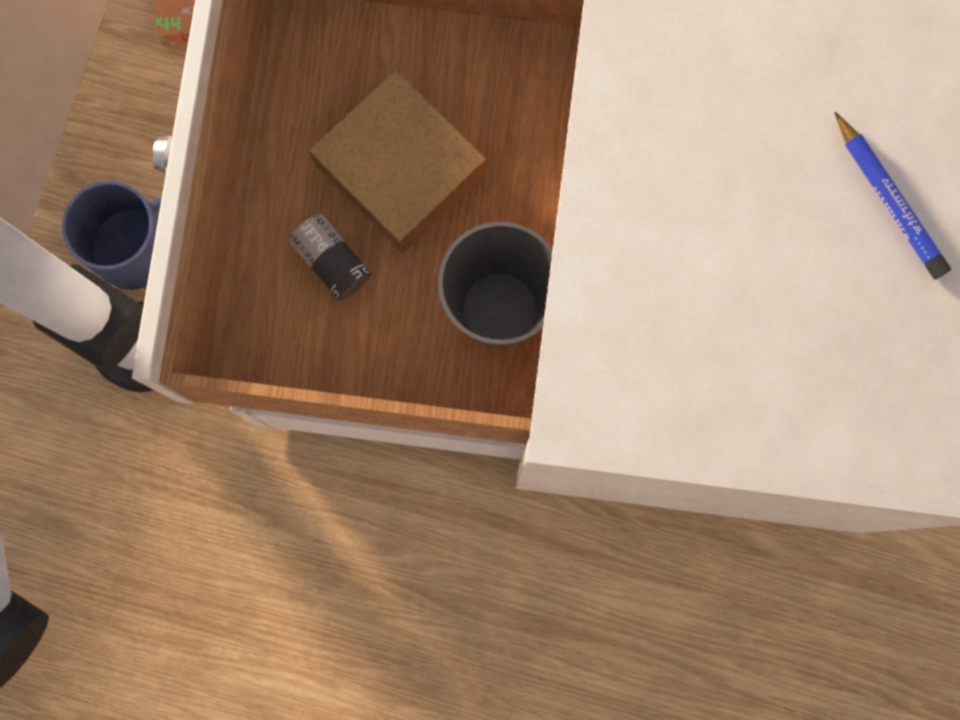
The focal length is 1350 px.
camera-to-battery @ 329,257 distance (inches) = 40.5
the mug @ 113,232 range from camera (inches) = 48.8
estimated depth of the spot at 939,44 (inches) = 36.5
